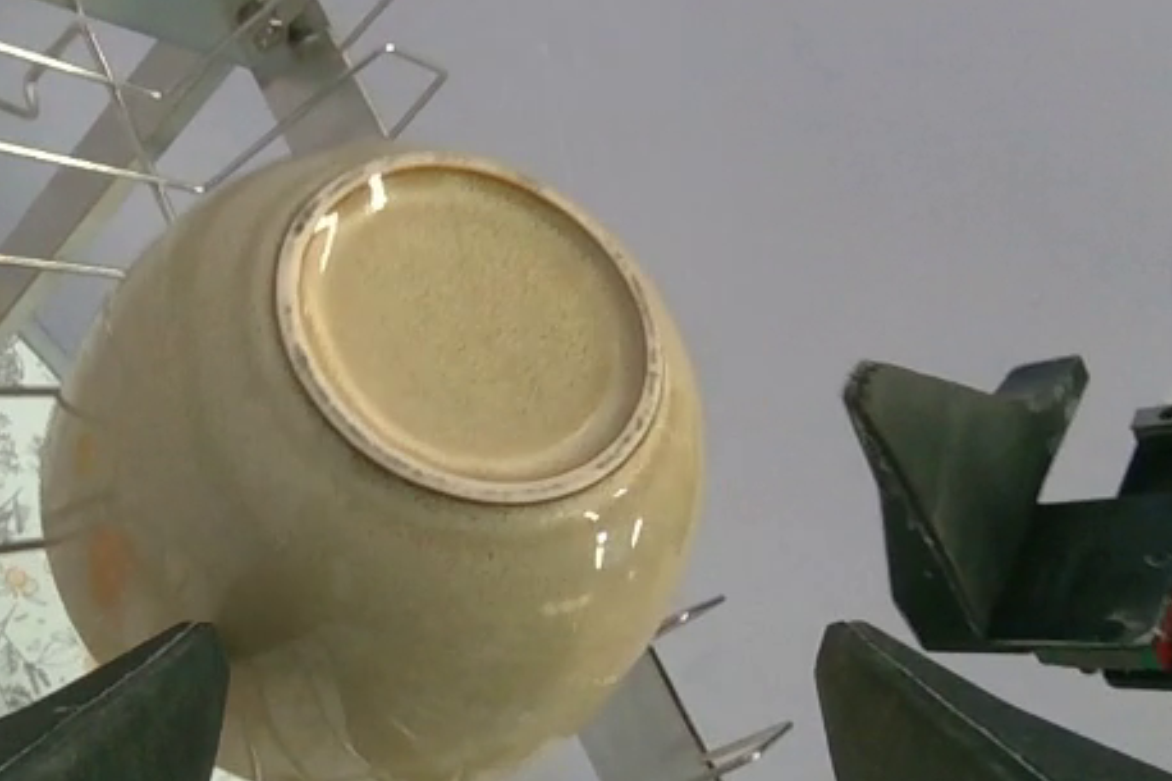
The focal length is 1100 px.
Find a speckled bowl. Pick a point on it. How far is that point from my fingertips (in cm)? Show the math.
Where the fingertips would meet: pixel (525, 630), depth ≈ 14.9 cm
Speckled bowl: pixel (374, 459), depth ≈ 13.5 cm
Ahead = object depth - fingertip depth = 13.5 - 14.9 = -1.4 cm
Right of the fingertips ≈ -1.8 cm
Down from the fingertips ≈ -2.3 cm
Total distance = √(ahead² + right² + down²) = √((-1.4)² + (-1.8)² + (-2.3)²) = 3.2 cm
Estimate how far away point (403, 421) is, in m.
0.14
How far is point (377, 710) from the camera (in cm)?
15.1
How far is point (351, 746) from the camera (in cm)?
15.5
